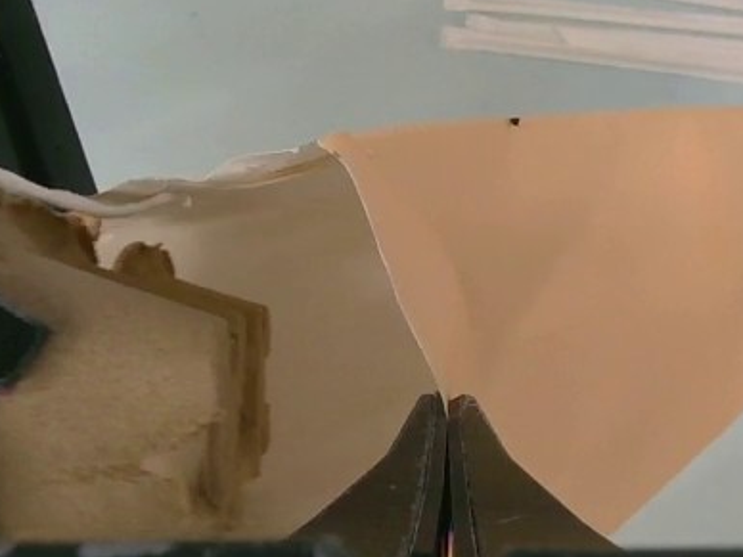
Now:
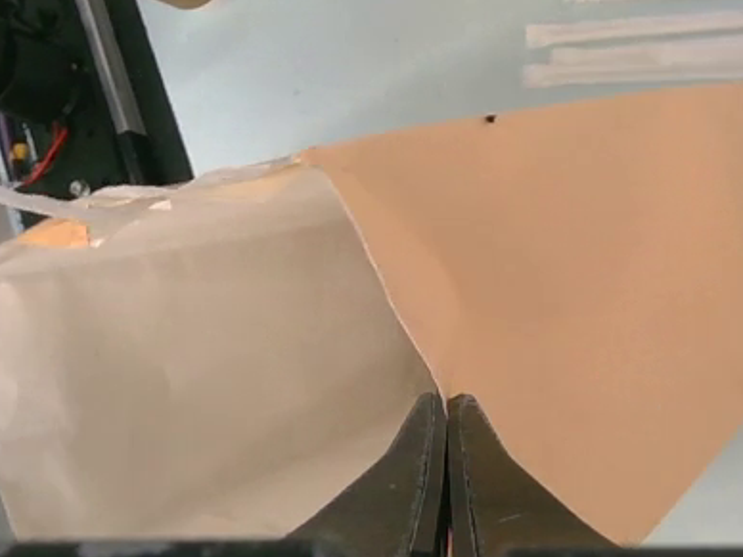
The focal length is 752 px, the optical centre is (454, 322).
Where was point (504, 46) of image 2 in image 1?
[421, 4]
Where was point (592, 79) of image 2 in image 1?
[504, 49]
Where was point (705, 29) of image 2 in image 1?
[606, 21]
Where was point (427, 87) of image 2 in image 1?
[341, 31]
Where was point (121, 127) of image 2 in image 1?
out of view
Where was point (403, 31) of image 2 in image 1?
out of view
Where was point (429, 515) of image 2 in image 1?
on the gripper
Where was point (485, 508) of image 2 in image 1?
on the gripper
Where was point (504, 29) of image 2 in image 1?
out of view
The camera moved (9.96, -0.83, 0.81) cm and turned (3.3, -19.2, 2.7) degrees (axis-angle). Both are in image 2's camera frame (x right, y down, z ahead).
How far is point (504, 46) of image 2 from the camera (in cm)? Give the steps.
In image 1: (421, 4)
Lens distortion: small
Without the rotation = (421, 4) rotated by (-3.3, 19.2, -2.7) degrees = (663, 39)
Shift in x = 663 - 504 = 159 px
Pixels from centre = 663 - 454 = 209 px
Depth = (focal length × move right - pixels from centre × move ahead) / shift = (752 × 9.96 - 209 × 0.81) / 159 = (7489.92 - 169.29) / 159 = 7320.63 / 159 = 46.0 cm
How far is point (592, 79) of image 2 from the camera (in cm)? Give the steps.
In image 1: (504, 49)
Lens distortion: small
Without the rotation = (504, 49) rotated by (-3.3, 19.2, -2.7) degrees = (756, 69)
Shift in x = 756 - 592 = 164 px
Pixels from centre = 756 - 454 = 302 px
Depth = (focal length × move right - pixels from centre × move ahead) / shift = (752 × 9.96 - 302 × 0.81) / 164 = (7489.92 - 244.62) / 164 = 7245.3 / 164 = 44.2 cm
